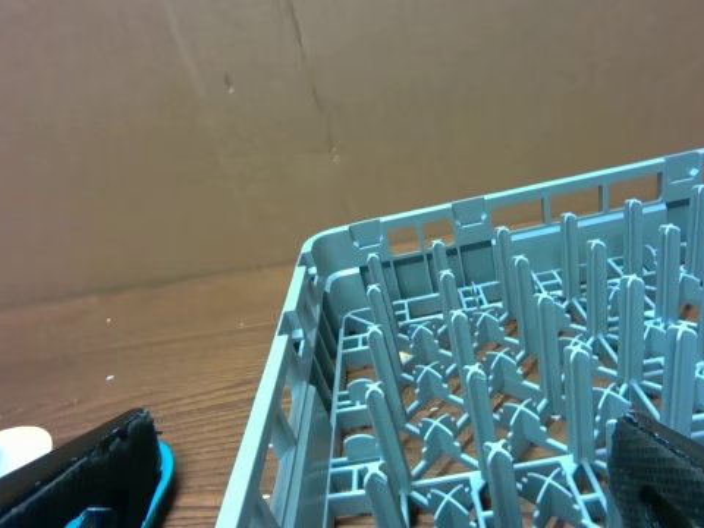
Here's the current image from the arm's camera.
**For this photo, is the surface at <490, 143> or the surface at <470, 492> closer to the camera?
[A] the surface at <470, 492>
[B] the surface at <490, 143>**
[A]

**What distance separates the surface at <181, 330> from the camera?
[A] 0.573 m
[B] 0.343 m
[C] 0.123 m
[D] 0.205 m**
[A]

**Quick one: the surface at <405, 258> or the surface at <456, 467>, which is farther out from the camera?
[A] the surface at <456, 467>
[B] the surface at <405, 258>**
[B]

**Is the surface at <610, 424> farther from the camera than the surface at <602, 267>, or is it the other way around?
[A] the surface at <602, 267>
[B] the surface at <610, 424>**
[A]

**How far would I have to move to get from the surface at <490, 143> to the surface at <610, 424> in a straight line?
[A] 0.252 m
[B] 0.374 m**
[B]

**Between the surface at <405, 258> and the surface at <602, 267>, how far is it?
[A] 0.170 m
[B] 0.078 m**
[A]

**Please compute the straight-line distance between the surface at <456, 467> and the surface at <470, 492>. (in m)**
0.027 m

